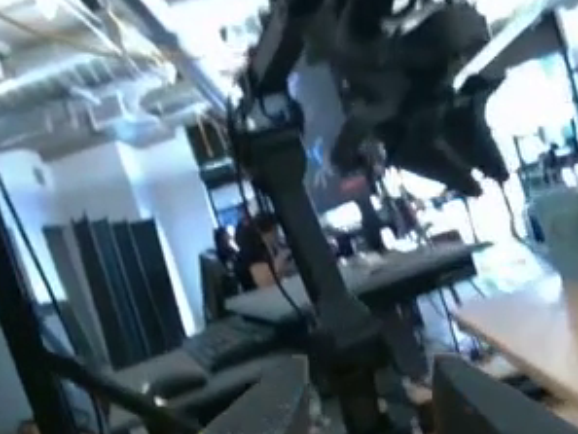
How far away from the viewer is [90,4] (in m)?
3.775

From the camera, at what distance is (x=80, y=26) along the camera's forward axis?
12.600ft

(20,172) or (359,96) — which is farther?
(20,172)

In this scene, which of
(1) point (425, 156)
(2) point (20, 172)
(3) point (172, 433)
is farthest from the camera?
(2) point (20, 172)

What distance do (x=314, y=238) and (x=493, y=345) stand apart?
0.287 m

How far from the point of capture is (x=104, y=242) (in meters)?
4.459

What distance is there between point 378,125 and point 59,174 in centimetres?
432.8

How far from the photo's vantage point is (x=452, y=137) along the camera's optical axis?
526mm

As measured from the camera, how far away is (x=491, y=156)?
20.29 inches

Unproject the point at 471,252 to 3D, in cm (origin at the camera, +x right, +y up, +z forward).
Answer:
(36.3, -7.0, 122.7)

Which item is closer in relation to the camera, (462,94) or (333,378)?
(462,94)

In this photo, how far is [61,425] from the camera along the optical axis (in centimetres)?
75.7

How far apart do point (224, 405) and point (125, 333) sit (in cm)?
350.0

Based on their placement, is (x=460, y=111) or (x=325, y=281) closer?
(x=460, y=111)

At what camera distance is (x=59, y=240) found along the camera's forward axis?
173.97 inches

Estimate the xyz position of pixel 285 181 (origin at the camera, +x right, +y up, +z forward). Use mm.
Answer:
(-4, 41, 762)

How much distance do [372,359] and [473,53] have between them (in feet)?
1.326

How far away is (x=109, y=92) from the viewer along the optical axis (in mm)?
4597

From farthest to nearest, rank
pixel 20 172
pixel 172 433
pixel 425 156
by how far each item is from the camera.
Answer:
1. pixel 20 172
2. pixel 172 433
3. pixel 425 156

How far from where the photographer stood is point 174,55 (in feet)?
13.752

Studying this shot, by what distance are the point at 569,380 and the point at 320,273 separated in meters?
0.400

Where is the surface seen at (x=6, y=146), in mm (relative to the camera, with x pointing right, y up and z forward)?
(-1926, 471, 4444)

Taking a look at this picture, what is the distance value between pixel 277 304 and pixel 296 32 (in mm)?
777
